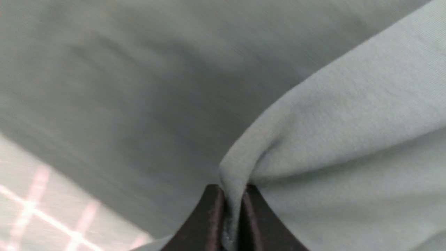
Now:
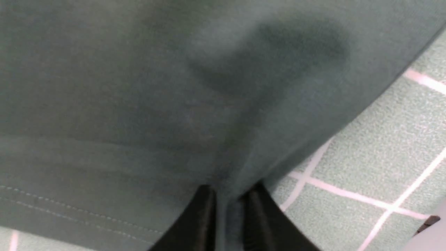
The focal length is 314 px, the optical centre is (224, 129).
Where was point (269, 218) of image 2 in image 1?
on the gripper
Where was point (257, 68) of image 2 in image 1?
out of view
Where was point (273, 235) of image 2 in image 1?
on the gripper
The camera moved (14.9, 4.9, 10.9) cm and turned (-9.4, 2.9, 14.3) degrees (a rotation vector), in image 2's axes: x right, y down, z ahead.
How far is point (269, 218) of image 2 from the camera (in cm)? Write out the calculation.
Match in image 1: it moves with the camera, so can't triangulate
Depth by eye: about 9.0 cm
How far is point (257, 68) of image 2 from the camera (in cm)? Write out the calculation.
Match in image 1: out of view, so can't triangulate
Depth by eye: about 9.2 cm
